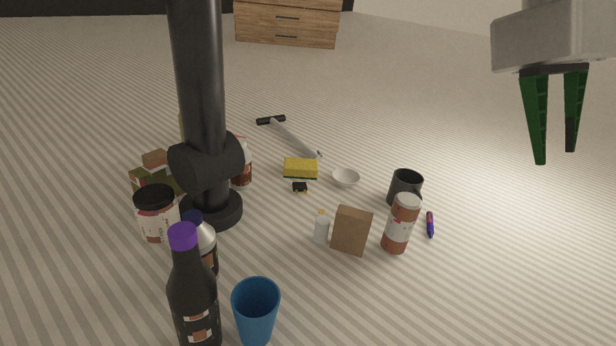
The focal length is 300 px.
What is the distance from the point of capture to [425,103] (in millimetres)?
1493

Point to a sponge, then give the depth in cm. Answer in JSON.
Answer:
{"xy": [300, 168], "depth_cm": 82.8}

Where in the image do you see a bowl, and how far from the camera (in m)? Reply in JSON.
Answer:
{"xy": [346, 176], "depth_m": 0.868}

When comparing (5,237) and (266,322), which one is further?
(5,237)

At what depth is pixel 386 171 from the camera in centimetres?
92.0

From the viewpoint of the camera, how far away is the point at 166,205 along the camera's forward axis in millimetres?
571

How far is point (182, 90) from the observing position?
0.500m

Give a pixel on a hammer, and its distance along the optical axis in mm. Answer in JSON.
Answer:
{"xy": [288, 134], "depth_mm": 1017}

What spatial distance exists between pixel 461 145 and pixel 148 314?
3.604ft

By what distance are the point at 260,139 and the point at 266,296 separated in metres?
0.633

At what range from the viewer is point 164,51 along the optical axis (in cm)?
184.0

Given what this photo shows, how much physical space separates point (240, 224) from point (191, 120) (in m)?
0.259

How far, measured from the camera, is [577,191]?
3.064 feet

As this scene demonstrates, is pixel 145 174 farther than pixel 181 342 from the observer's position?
Yes

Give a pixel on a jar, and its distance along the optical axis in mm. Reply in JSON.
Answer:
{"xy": [155, 211], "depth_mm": 564}

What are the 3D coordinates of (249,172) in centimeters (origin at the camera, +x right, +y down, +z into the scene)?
(-14.7, -0.1, 75.9)

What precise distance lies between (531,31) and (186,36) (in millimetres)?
423

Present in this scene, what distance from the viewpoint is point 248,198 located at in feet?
2.465

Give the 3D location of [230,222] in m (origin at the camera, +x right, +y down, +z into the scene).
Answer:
(-0.165, 0.105, 0.649)

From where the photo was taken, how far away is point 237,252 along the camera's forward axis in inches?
23.90

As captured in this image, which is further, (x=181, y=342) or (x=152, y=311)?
(x=152, y=311)
